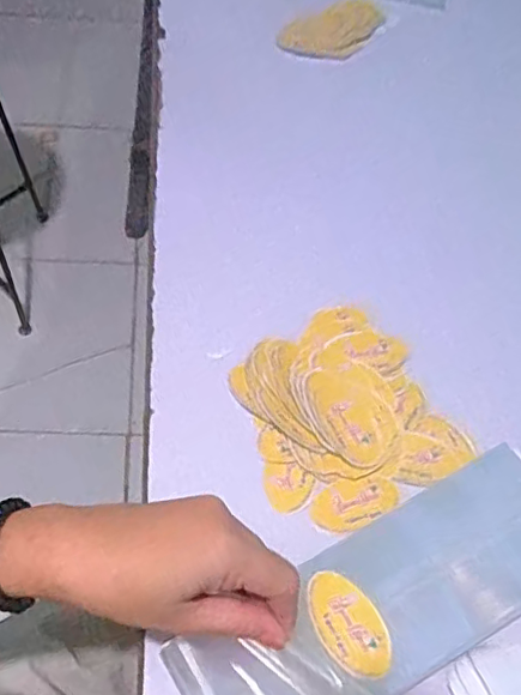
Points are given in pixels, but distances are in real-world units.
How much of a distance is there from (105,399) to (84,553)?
3.278ft

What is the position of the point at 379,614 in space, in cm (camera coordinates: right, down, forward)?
(7.0, 15.9, 40.5)

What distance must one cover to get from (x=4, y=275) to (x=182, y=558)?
124.4 cm

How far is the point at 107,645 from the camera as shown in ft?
1.81

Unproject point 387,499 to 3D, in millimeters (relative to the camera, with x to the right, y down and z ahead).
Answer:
(86, 105, 474)

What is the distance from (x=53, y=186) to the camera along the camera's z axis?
1542 millimetres

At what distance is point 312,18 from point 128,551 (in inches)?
23.61

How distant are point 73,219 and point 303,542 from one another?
121.5 cm

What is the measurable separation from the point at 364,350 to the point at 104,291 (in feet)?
3.28

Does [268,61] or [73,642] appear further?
[268,61]

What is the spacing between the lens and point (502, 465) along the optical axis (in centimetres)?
46.7

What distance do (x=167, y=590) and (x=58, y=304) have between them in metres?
1.19

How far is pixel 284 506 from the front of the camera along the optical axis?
0.46 meters

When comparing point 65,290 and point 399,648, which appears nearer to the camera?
point 399,648

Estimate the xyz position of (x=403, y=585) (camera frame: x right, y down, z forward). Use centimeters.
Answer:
(8.8, 14.8, 42.6)

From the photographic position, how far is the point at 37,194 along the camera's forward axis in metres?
1.53

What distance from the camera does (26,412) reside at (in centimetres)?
127.1

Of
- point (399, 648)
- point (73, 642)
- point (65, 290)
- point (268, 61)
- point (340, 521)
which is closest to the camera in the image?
point (399, 648)

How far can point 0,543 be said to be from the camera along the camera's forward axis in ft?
1.02

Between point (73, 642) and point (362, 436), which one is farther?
point (73, 642)

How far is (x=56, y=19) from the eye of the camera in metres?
1.63

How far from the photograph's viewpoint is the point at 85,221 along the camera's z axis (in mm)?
1510

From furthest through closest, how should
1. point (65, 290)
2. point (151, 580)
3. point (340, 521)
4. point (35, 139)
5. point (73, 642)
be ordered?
point (35, 139)
point (65, 290)
point (73, 642)
point (340, 521)
point (151, 580)
